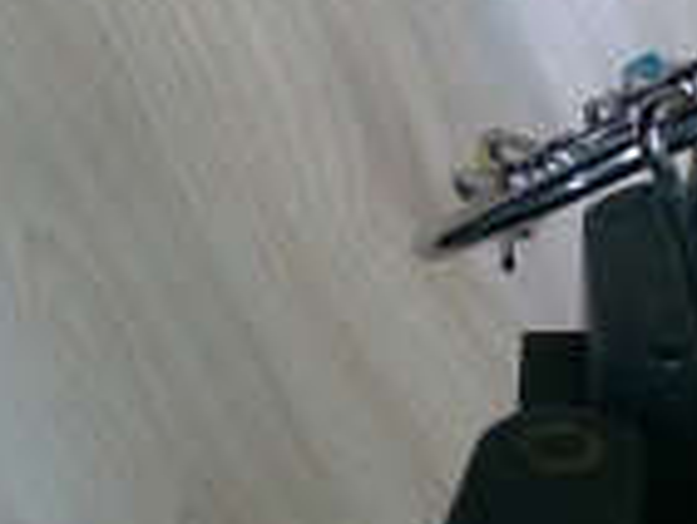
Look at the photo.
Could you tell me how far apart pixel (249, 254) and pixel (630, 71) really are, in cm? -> 13.1 cm
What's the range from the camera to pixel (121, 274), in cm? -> 35.0 cm
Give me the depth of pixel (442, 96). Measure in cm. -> 33.7 cm
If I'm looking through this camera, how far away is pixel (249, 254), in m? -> 0.346 m
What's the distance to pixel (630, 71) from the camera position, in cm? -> 32.4 cm
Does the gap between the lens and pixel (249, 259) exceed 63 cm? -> no
